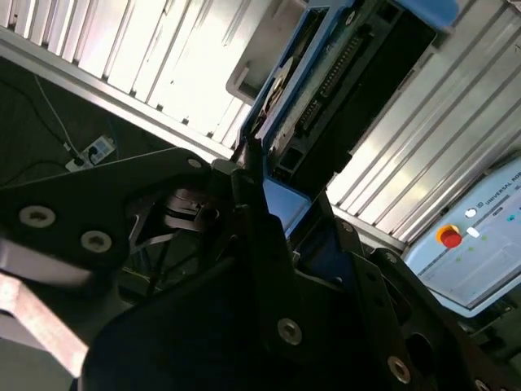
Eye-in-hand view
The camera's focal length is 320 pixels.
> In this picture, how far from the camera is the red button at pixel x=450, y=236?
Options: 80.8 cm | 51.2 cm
51.2 cm
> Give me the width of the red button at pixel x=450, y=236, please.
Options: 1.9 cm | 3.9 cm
3.9 cm
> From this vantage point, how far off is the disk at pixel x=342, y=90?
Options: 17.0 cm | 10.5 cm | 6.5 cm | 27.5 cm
10.5 cm
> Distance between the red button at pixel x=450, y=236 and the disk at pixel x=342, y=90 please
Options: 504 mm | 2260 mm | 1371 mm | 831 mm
504 mm
